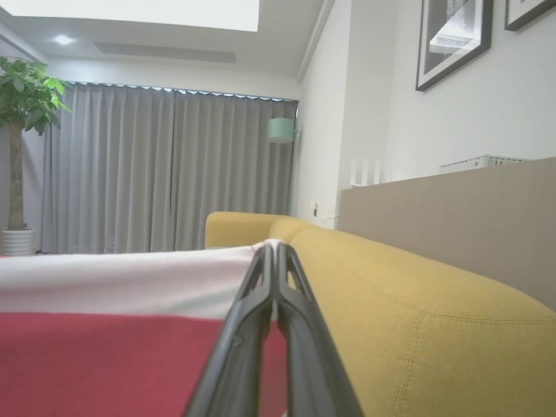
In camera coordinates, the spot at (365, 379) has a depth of 407 millimeters.
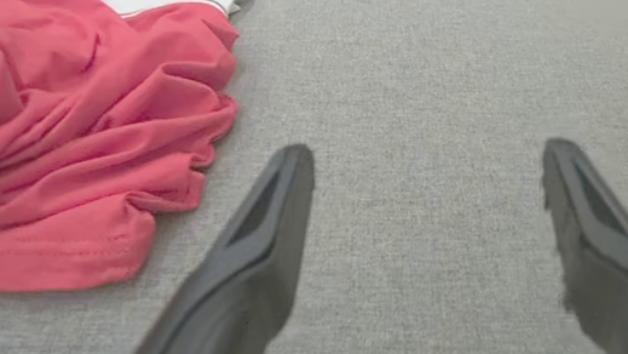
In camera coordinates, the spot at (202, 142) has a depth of 269 millimeters.
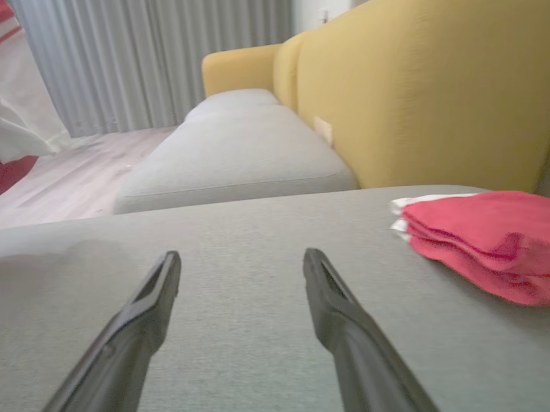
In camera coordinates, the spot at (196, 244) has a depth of 330 millimeters.
